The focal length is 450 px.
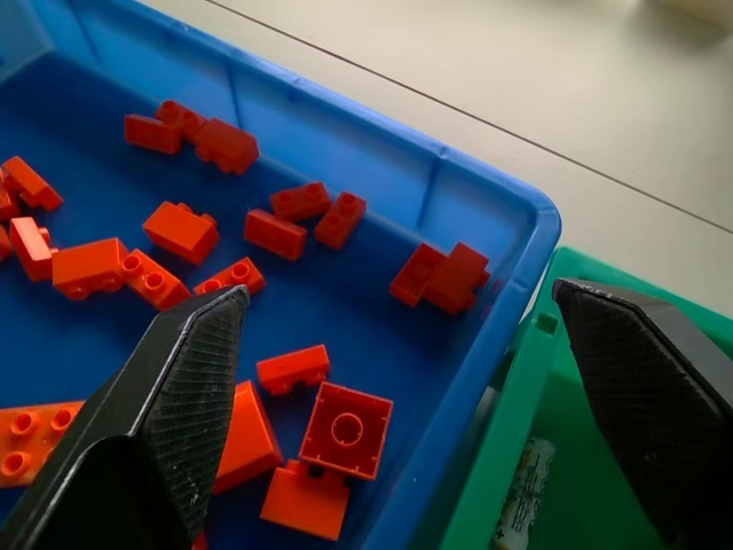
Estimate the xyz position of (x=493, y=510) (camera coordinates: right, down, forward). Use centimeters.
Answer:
(3.7, 6.6, 12.5)

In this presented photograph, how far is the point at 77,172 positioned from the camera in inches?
10.15

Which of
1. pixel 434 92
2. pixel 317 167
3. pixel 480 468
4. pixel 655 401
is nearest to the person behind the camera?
pixel 655 401

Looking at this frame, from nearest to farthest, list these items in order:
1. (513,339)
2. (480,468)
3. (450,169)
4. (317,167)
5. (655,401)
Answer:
(655,401), (480,468), (513,339), (450,169), (317,167)

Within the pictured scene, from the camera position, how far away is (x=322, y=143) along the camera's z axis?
0.769 feet

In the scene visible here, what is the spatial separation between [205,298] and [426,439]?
92mm

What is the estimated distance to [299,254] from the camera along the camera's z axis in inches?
9.38

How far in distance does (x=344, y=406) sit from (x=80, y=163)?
0.211 m

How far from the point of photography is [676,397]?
0.206 feet

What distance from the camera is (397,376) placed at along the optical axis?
209 mm

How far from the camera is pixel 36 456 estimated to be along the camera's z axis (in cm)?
17.6

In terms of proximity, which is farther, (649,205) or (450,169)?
(649,205)

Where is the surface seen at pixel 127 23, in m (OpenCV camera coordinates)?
(-0.126, -0.136, 0.242)

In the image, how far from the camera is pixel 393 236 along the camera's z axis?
24.7cm

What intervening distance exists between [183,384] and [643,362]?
70 millimetres

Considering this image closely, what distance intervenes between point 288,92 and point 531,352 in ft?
0.541

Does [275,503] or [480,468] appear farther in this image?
[275,503]

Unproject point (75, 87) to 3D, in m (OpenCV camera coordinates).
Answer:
(-0.183, -0.120, 0.287)

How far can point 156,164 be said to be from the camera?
26.4cm

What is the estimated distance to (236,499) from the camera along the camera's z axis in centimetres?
18.0

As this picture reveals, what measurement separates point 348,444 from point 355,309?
69 millimetres

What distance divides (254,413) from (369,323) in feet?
0.231

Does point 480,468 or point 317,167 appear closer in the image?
point 480,468
